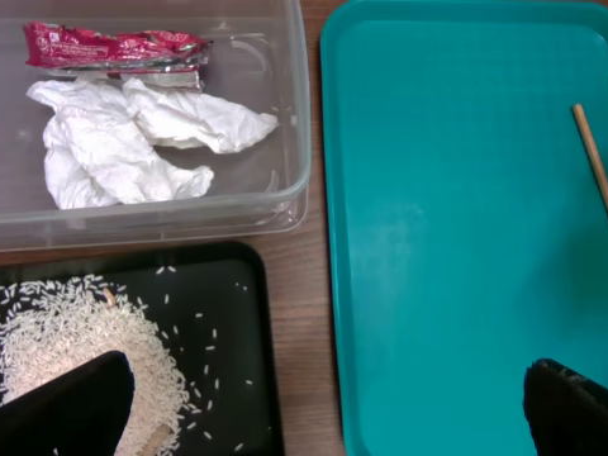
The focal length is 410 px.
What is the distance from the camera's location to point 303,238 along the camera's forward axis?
1.118 ft

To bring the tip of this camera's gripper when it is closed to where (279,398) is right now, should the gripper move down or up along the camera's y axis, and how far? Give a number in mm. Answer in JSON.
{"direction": "down", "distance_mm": 97}

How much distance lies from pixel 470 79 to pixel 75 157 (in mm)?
333

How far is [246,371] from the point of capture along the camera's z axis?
0.319m

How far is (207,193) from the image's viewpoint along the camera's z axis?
337 mm

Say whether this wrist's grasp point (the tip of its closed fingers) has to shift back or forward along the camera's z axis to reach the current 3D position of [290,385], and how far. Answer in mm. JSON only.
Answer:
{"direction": "forward", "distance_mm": 226}

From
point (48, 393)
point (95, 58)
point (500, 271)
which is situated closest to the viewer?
point (48, 393)

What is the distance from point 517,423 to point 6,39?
0.524m

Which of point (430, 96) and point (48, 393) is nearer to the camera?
point (48, 393)

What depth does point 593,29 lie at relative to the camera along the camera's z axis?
0.384 metres

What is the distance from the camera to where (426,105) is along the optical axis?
36.4 cm

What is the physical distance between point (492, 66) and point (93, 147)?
34.5cm

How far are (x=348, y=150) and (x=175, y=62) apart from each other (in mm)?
151

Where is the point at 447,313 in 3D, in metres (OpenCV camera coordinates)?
(0.119, 0.071, 0.333)

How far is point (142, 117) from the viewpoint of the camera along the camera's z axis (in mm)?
301

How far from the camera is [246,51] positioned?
0.362 meters

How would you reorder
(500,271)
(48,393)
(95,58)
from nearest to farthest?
1. (48,393)
2. (95,58)
3. (500,271)

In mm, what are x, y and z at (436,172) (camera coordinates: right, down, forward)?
(116, -48, 354)

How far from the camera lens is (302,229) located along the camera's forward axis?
1.122 feet

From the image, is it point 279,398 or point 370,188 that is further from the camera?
point 370,188

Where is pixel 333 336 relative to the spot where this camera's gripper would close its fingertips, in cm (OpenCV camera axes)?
(1.9, 5.3, 23.3)

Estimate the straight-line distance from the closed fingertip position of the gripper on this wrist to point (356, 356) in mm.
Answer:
242

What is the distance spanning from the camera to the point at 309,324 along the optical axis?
32.9 cm

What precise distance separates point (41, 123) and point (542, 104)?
43.6 cm

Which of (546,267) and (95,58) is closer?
(95,58)

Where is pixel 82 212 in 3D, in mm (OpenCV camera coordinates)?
(-139, -10, 269)

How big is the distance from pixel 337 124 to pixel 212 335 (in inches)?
7.92
